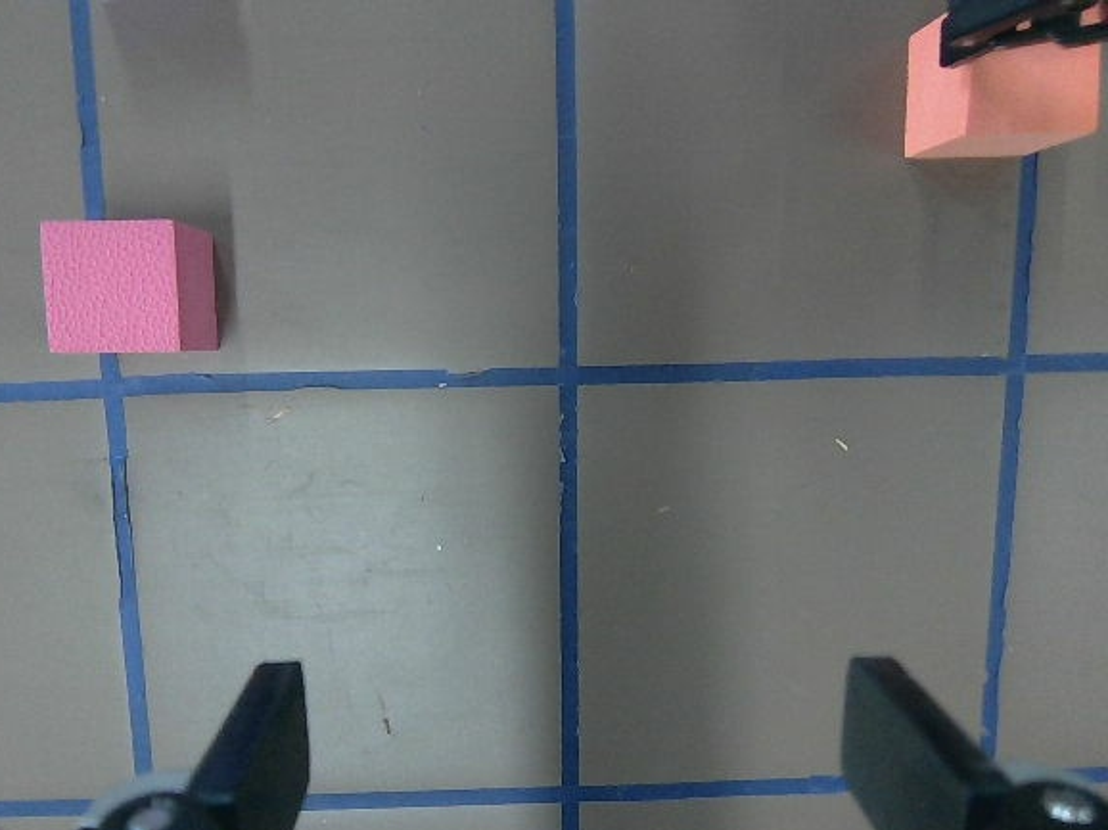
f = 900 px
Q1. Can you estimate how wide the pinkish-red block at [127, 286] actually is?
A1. 78 mm.

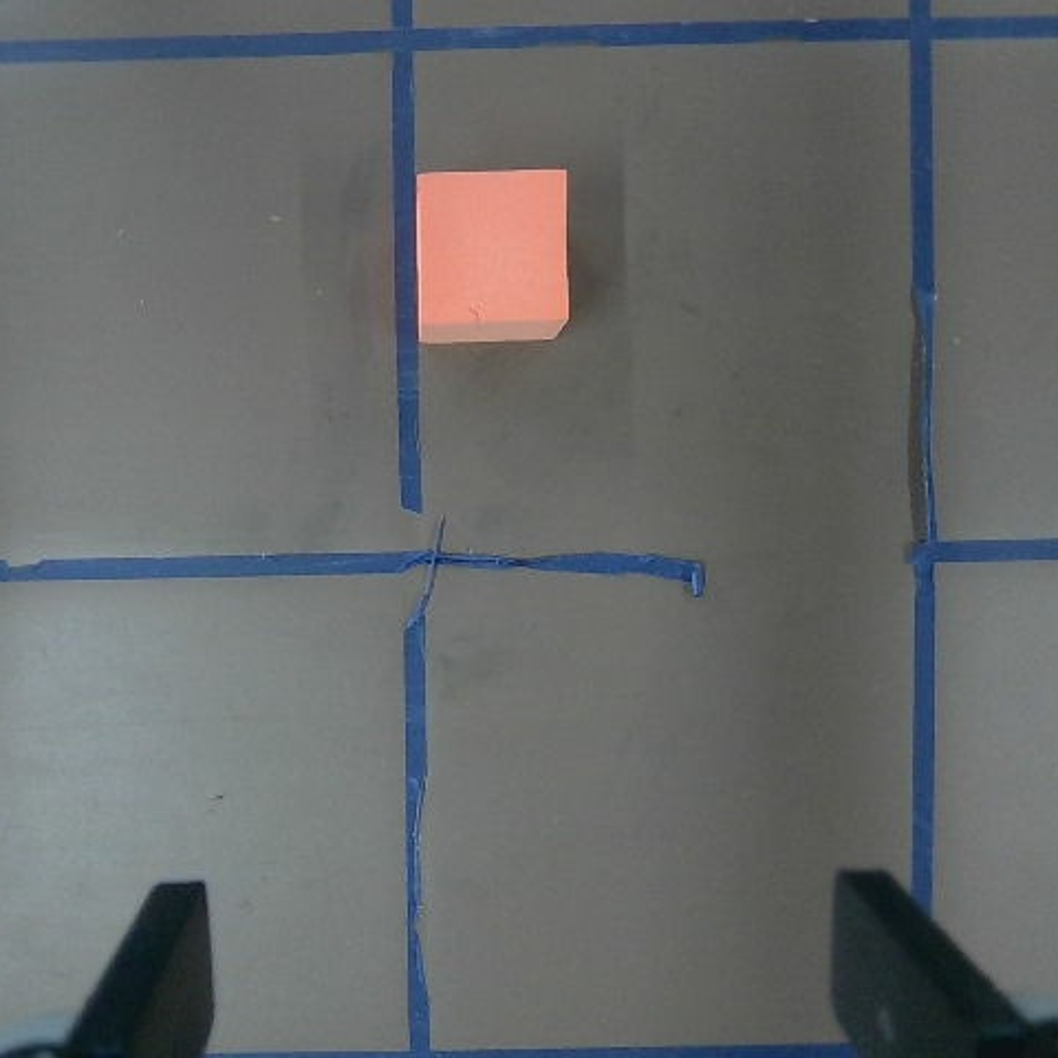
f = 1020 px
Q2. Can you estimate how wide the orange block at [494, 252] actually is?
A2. 61 mm.

